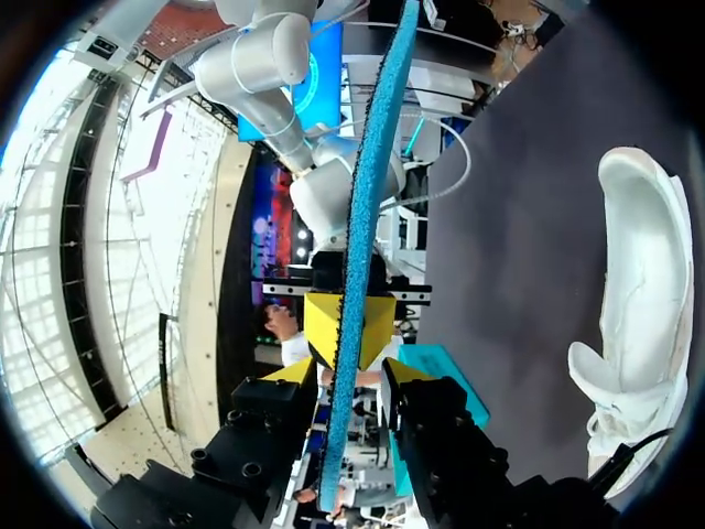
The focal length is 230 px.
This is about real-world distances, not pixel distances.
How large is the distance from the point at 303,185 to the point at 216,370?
5993 mm

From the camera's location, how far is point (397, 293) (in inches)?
7.06

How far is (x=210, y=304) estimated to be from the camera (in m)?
4.806

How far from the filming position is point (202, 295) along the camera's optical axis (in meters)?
4.799

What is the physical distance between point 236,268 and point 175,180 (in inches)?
107.46

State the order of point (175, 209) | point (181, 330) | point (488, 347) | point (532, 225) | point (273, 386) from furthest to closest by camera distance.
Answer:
1. point (181, 330)
2. point (175, 209)
3. point (488, 347)
4. point (532, 225)
5. point (273, 386)

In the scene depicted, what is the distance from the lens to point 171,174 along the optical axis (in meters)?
3.492

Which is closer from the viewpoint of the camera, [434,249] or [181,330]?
[434,249]

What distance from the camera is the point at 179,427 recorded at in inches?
149.19

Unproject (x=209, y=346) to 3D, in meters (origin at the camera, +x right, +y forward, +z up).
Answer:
(-3.395, 4.684, -1.850)

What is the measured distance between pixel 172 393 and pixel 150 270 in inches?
125.67

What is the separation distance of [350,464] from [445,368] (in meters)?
6.078

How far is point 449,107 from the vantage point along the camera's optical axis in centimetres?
150.8

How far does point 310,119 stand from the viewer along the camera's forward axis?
112.7 centimetres

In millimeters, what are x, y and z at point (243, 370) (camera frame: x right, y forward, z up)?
(-3024, 5701, -2865)

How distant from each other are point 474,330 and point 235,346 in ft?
20.678

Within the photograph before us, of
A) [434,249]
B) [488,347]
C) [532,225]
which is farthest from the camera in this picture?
[434,249]

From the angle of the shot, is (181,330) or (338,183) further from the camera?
(181,330)

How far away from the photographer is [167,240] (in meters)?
4.078

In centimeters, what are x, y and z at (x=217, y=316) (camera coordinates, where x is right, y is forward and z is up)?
(-314.8, 481.6, -110.9)

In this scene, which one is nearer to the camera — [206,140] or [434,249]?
[434,249]

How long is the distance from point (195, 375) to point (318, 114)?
6.185 m

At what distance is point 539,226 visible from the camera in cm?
26.7
